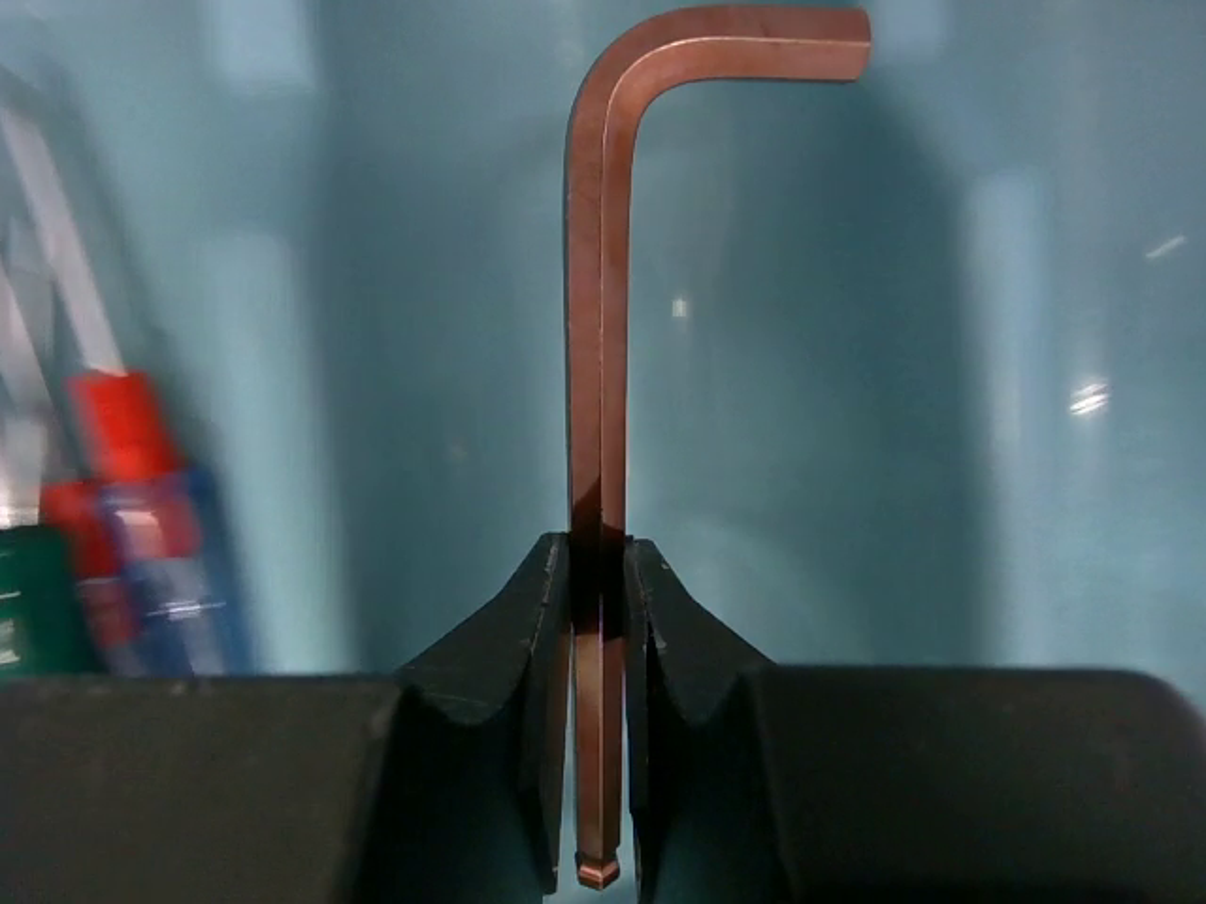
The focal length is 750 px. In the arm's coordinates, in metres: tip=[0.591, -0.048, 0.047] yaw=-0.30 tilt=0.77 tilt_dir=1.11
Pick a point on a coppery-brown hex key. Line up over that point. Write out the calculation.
Coppery-brown hex key: at (701, 42)
Where the gripper would land: (596, 552)
Gap right in the image ~ 0.013 m
Gap up in the image ~ 0.089 m
Image right, in the arm's axes = (cos(yaw), sin(yaw)) = (cos(-0.30), sin(-0.30)) = (0.955, -0.296)
Image up, in the arm's axes = (-sin(yaw), cos(yaw)) = (0.296, 0.955)
Move = gap right * image right + gap up * image up = 0.013 * (0.955, -0.296) + 0.089 * (0.296, 0.955) = (0.039, 0.081) m
New position = tip + move = (0.591, -0.048) + (0.039, 0.081) = (0.630, 0.033) m
Distance to move = sqrt(0.039**2 + 0.081**2) = 0.090 m
Lined up before the move (within 0.02 m)? 0.090 >= 0.02, so no
